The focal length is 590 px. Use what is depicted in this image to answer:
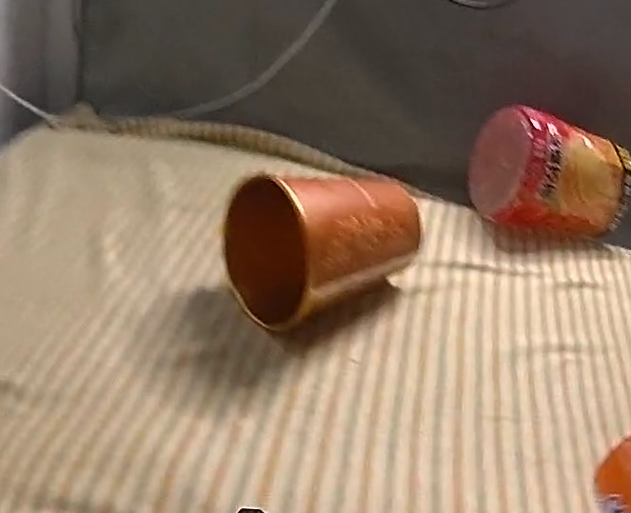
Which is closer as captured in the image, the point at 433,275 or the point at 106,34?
the point at 433,275

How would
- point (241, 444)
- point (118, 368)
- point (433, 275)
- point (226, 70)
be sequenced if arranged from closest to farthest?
point (241, 444) < point (118, 368) < point (433, 275) < point (226, 70)

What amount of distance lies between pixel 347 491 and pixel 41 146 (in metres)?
0.36

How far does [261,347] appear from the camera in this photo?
274 millimetres

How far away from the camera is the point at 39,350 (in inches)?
10.00

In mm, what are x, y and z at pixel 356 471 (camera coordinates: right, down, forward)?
(14, 84, 219)

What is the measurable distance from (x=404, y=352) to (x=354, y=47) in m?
0.25

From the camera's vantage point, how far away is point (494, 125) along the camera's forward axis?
0.40 meters

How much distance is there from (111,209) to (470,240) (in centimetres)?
23.2

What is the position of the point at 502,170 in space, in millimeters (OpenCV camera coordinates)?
(123, -60, 381)

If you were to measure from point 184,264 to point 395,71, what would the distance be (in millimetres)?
221

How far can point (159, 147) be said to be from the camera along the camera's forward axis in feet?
1.41

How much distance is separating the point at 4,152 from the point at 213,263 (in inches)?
8.97

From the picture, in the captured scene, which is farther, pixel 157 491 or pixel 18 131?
pixel 18 131

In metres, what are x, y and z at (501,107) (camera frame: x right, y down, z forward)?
(0.137, -0.119, 0.428)

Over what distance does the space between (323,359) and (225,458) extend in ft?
0.24

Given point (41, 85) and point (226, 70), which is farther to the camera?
point (41, 85)

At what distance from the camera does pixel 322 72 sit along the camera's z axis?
0.44m

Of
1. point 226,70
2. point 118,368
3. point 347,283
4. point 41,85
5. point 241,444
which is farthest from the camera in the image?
point 41,85

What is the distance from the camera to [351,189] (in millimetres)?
283

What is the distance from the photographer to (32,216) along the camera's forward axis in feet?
1.13

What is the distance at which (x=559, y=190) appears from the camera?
36.0 centimetres

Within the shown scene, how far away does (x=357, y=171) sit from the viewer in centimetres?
44.9
